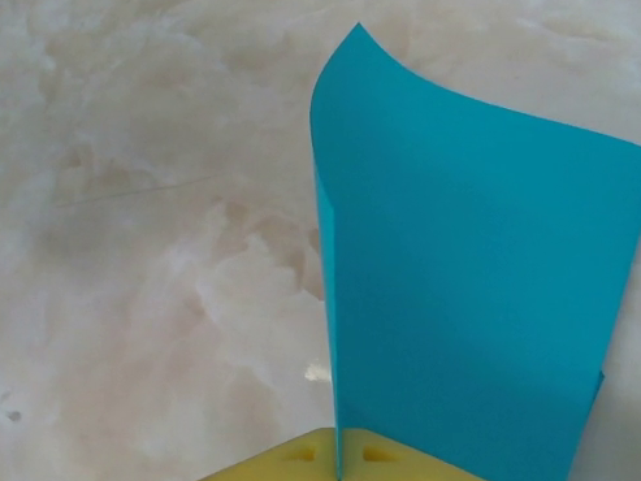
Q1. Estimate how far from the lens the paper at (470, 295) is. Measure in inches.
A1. 5.3 inches

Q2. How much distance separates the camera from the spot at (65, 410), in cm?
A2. 16.6 centimeters

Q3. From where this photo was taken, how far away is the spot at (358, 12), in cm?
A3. 20.7 centimeters

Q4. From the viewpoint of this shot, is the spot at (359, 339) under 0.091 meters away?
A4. no

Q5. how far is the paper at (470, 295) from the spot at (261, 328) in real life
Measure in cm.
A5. 6.2 centimeters

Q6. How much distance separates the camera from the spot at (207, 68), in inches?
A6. 8.8 inches

